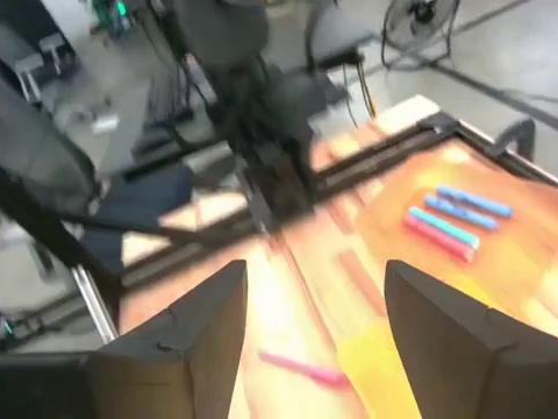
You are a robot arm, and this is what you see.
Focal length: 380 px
With respect to the fingers, the pink marker near [331, 378] is located on the right.
The forward distance from the fingertips along the approach axis to the pink marker near [331, 378] is 0.281 metres.
